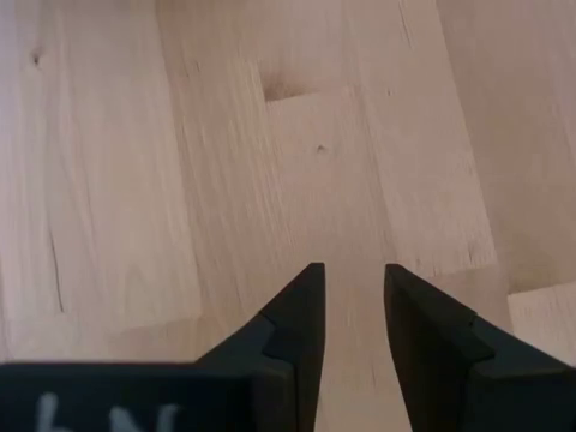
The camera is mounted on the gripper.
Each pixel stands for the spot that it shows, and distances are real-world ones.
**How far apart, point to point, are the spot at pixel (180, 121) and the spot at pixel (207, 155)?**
22 mm

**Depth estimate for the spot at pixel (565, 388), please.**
37 mm

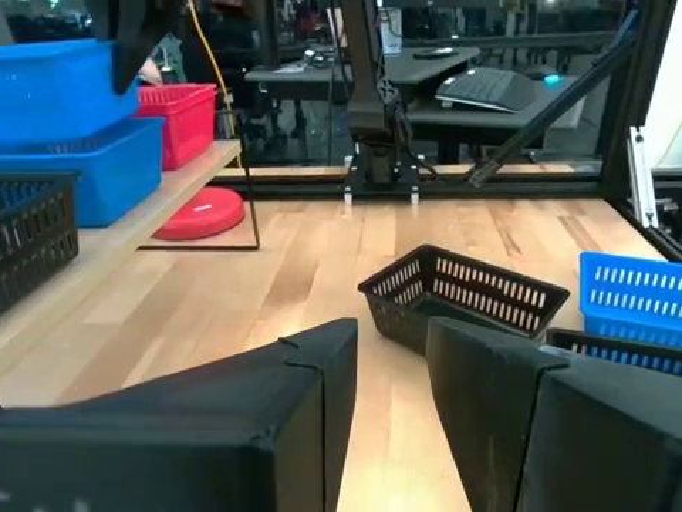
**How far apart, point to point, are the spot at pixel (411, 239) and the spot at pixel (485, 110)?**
644 mm

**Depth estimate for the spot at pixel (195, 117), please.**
518 mm

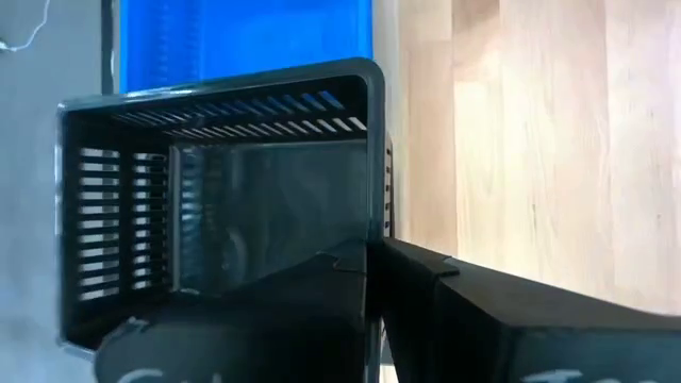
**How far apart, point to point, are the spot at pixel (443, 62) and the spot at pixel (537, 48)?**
99 mm

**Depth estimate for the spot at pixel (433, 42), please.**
404 mm

